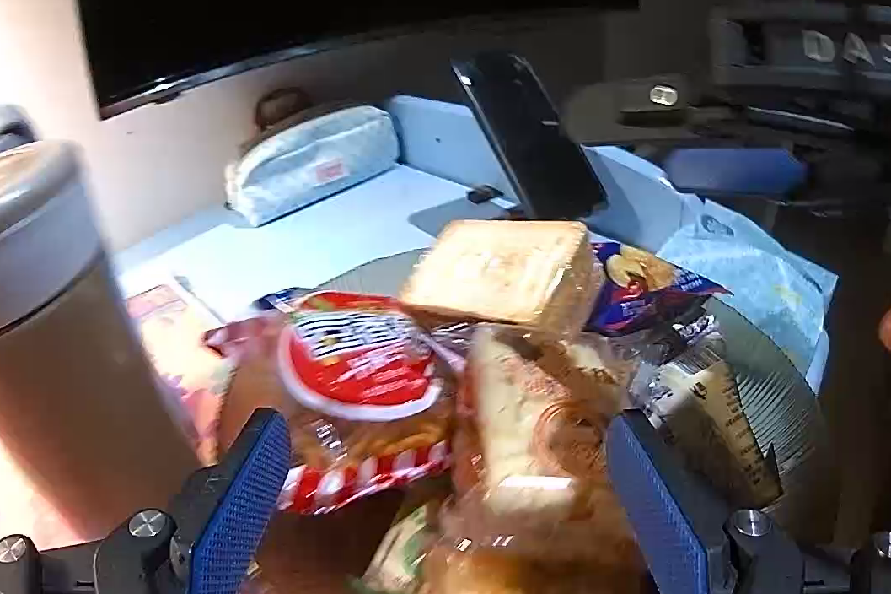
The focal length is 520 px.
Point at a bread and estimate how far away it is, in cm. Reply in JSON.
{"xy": [533, 275], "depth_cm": 20.1}
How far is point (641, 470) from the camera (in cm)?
9.2
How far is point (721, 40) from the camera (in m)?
0.080
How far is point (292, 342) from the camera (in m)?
0.194
